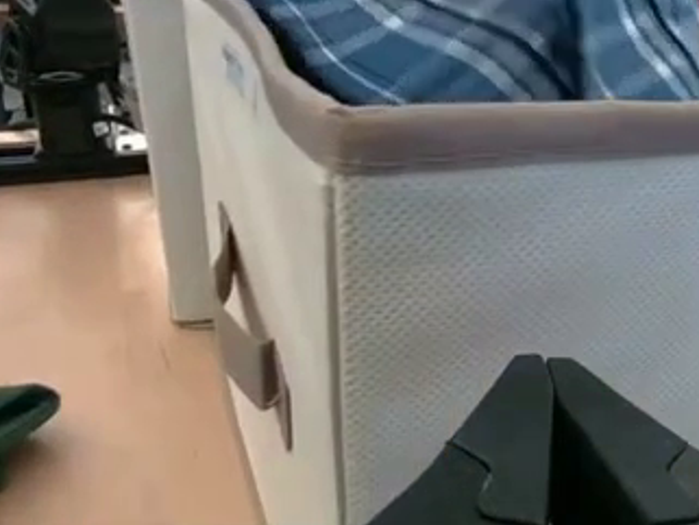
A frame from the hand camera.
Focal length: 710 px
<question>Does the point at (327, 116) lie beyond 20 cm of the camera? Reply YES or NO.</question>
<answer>NO.</answer>
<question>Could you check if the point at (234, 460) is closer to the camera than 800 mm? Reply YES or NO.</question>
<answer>YES.</answer>
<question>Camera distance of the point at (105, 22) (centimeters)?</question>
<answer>66.1 cm.</answer>
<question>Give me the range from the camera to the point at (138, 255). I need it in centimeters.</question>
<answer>57.4 cm.</answer>
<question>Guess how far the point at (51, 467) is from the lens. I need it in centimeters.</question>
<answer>36.1 cm.</answer>
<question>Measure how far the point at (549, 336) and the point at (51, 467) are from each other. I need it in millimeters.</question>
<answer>304 mm.</answer>
